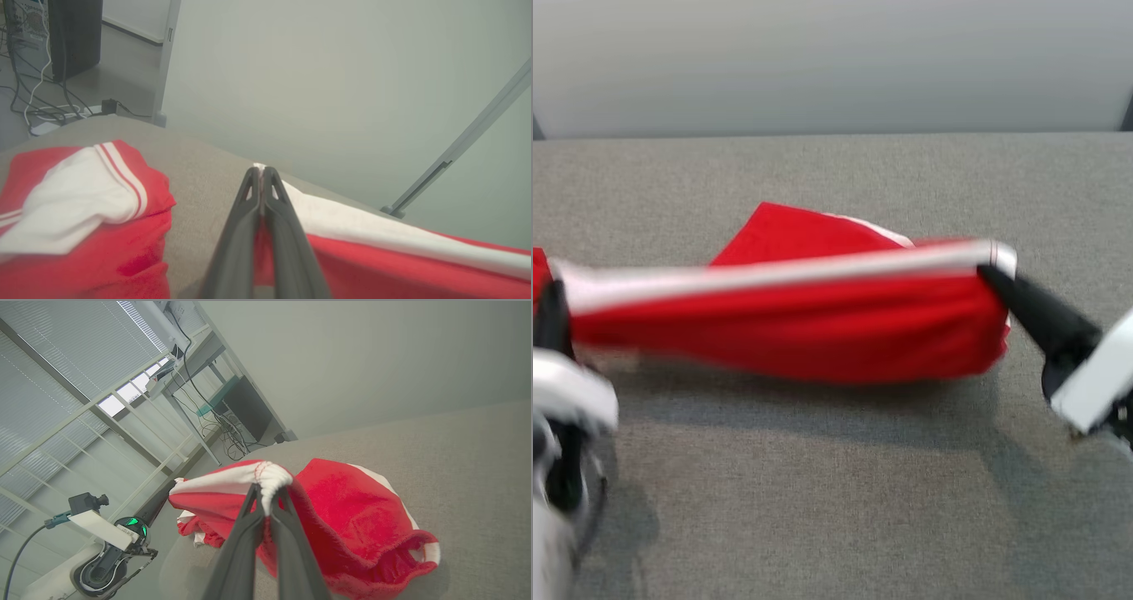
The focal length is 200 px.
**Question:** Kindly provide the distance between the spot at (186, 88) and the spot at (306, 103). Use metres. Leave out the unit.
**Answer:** 0.386

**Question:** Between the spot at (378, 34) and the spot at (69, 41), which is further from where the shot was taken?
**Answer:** spot at (69, 41)

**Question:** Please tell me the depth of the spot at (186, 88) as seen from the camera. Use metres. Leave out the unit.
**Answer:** 0.645

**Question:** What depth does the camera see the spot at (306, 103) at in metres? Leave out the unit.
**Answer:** 0.642

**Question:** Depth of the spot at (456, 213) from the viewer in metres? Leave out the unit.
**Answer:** 0.826

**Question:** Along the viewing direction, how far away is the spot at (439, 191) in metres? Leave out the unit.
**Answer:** 0.774

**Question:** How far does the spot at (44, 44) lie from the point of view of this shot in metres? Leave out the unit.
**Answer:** 0.803

